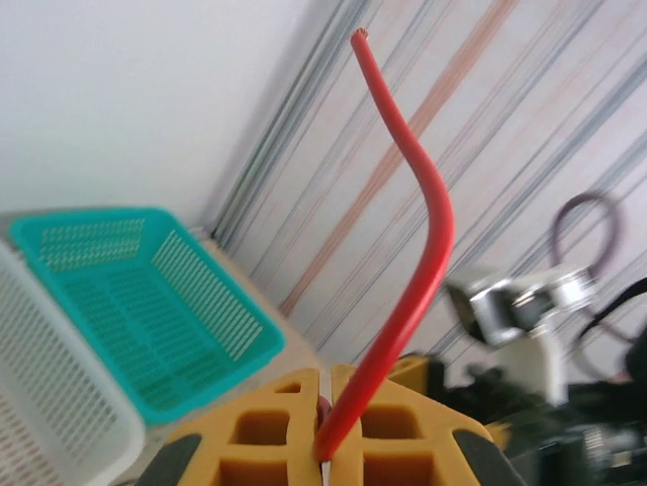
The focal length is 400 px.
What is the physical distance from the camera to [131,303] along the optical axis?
64.6 centimetres

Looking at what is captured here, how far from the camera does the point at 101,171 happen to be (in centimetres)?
68.0

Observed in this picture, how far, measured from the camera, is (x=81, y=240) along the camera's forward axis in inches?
23.90

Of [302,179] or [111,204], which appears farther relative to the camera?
[302,179]

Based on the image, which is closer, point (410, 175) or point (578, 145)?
point (578, 145)

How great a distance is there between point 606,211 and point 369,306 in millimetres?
439

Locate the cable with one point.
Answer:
(430, 253)

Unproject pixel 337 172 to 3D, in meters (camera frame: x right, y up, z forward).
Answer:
(0.037, 0.140, 0.815)

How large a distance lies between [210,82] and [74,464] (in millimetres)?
606

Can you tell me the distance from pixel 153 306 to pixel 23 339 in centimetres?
22.2

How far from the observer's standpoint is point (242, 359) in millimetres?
644

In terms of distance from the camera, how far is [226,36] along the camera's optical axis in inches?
26.42

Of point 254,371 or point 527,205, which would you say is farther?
point 527,205

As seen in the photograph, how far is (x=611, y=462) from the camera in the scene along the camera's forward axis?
0.205m

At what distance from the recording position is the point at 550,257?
644mm

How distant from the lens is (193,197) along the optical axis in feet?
3.015

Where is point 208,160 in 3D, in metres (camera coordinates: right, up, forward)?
(-0.243, 0.175, 0.863)

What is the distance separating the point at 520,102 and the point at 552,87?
0.049 meters
